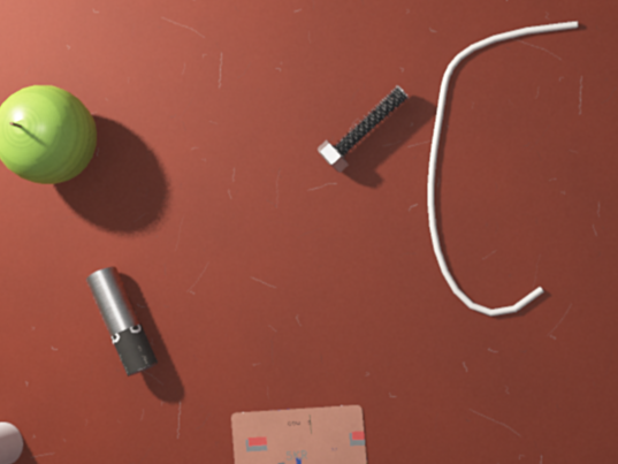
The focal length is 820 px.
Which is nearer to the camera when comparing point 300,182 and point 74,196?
point 300,182

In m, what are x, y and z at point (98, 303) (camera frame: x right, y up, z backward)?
(-0.137, -0.046, -0.539)

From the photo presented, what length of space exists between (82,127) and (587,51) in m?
0.32

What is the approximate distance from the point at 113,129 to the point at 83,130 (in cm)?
3.8

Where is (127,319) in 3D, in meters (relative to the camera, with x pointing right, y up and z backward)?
(-0.117, -0.057, -0.535)

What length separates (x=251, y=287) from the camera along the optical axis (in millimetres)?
537

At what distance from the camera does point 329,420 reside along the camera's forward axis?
0.52 meters

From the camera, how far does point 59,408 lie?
56.1cm

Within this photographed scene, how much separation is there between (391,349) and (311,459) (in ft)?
0.29

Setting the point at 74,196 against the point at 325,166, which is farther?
the point at 74,196

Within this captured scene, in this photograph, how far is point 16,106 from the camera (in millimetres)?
519

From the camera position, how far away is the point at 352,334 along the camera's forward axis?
520 millimetres

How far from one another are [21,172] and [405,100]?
24.7cm

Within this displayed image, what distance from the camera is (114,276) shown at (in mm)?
542

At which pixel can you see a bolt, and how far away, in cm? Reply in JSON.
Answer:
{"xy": [361, 130], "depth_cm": 51.5}

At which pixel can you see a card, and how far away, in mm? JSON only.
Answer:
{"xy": [299, 451], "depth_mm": 521}

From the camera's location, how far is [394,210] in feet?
1.70

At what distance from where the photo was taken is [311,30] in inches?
21.25
